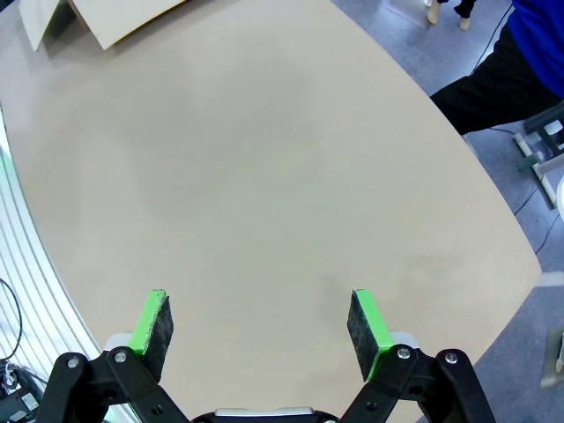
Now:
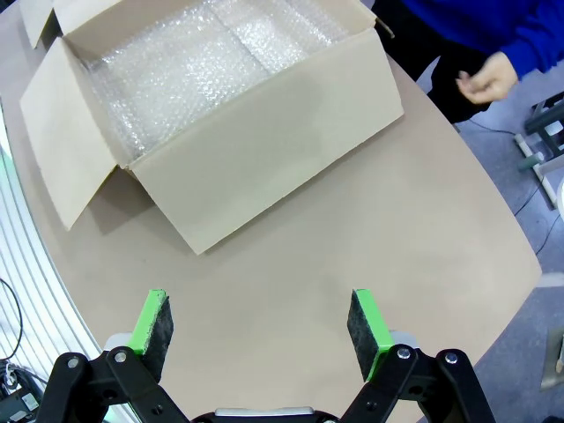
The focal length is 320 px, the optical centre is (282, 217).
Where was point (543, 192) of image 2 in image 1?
[542, 191]
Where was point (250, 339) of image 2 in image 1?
[250, 339]
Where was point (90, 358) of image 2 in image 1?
[90, 358]
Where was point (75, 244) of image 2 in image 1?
[74, 245]
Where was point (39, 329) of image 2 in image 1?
[38, 329]
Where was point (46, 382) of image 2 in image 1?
[46, 381]
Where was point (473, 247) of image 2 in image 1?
[472, 247]
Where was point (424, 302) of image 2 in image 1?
[423, 302]
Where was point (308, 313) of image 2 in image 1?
[308, 313]
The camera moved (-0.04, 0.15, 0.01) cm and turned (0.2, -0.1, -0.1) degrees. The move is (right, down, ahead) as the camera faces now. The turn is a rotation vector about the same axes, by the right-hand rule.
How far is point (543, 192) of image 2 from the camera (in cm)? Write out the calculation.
Match in image 1: (542, 191)
Lens distortion: too large to triangulate
Estimated depth ≈ 132.0 cm
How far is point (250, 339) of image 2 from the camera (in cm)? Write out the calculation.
Match in image 1: (250, 339)
Lens distortion: too large to triangulate
Estimated depth ≈ 36.3 cm
